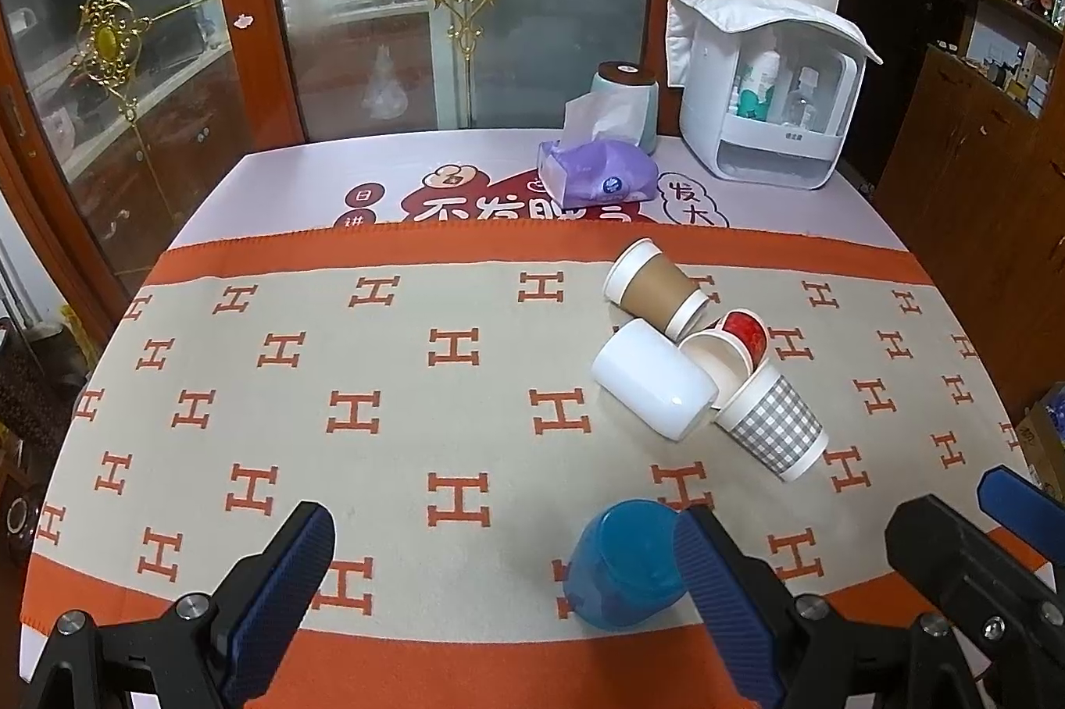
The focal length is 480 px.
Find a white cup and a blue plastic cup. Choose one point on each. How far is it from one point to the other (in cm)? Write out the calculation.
White cup: pixel (641, 368), depth ≈ 37.4 cm
Blue plastic cup: pixel (624, 576), depth ≈ 22.8 cm
Gap in the image plane ≈ 11.8 cm
Depth gap = 37.4 - 22.8 = 14.6 cm
Total distance = √(gap in the image plane² + depth gap²) = √(11.8² + 14.6²) = 18.8 cm
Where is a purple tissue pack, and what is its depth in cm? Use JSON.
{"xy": [606, 171], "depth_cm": 57.2}
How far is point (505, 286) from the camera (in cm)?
50.5
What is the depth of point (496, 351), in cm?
45.1
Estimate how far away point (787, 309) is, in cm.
49.2
